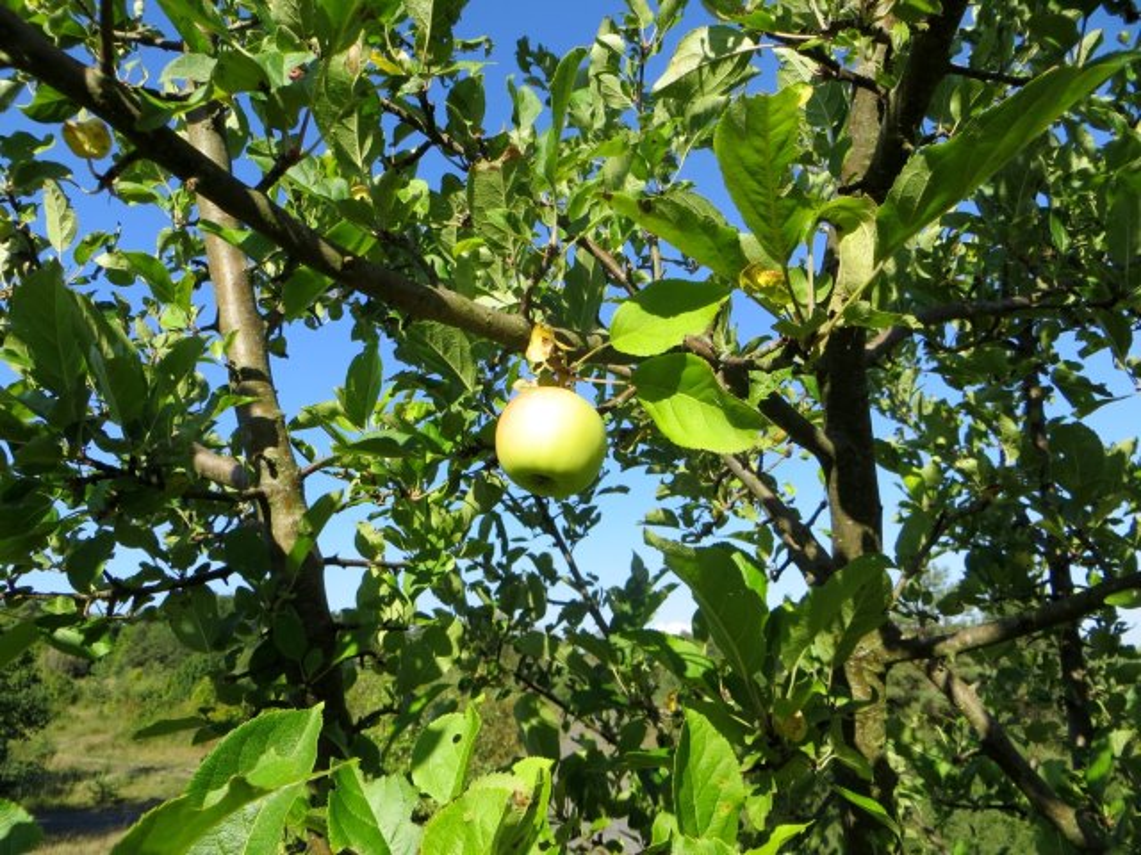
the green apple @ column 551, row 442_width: 0.070 m
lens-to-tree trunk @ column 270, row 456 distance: 0.975 m
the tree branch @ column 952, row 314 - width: 0.015 m
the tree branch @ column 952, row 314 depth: 0.945 m
